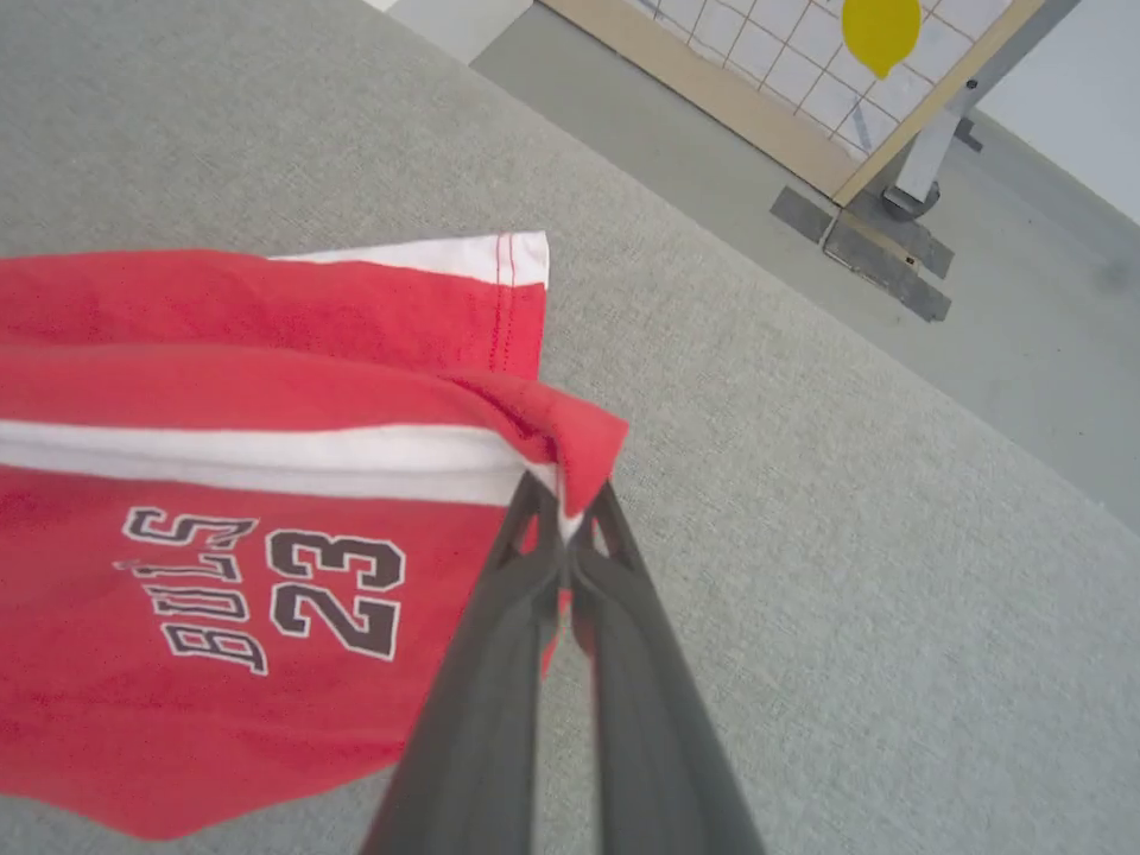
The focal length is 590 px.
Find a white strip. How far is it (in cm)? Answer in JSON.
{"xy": [504, 263], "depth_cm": 21.5}
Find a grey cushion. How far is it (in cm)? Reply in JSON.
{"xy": [989, 690], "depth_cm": 22.1}
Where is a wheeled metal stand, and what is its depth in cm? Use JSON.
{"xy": [510, 631], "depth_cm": 7.1}
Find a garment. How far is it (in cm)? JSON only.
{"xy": [156, 461], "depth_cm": 11.6}
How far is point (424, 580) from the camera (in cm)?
13.9
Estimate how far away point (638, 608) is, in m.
0.076
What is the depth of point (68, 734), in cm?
14.9
